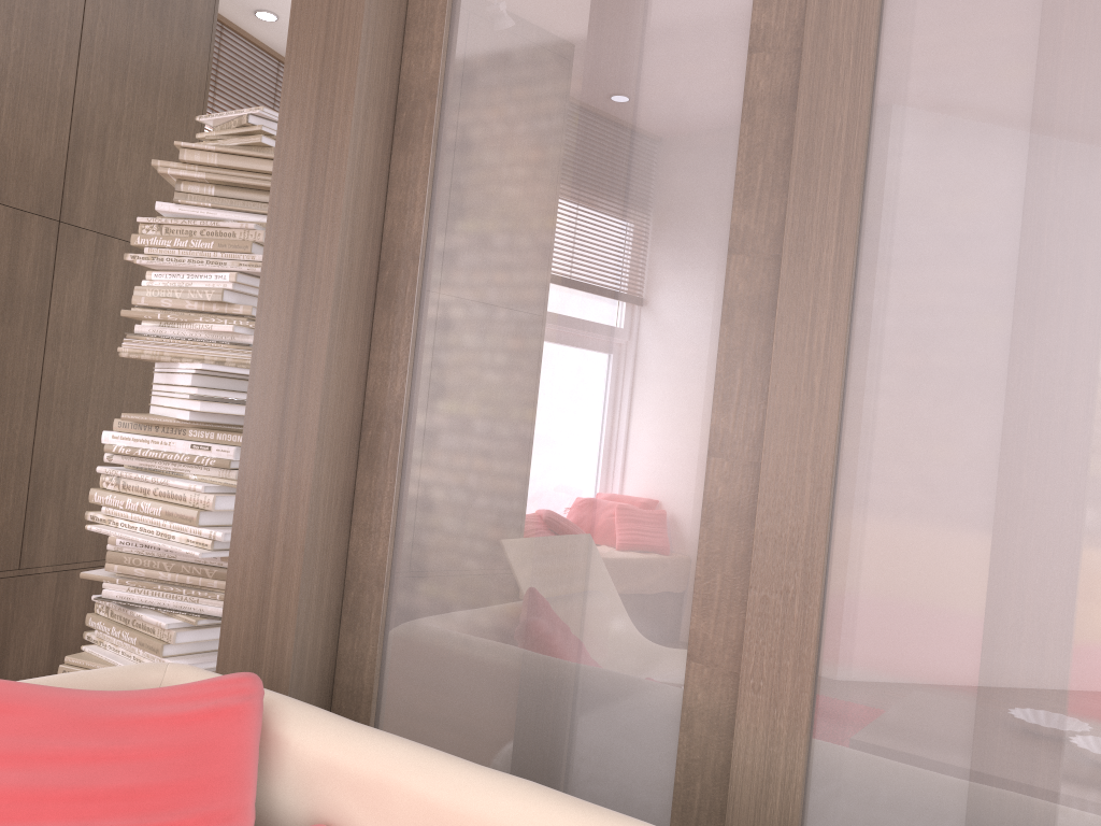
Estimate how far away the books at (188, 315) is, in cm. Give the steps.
Edges: (120, 312), (254, 321)
Real size: about 41.6 cm
Size in pixels = sqrt((254 - 120)^2 + (321 - 312)^2) = 134 px
Focal length: about 950 px
Depth = focal length * real size / size in pixels = 950 * 41.6 / 134 = 294.9 cm
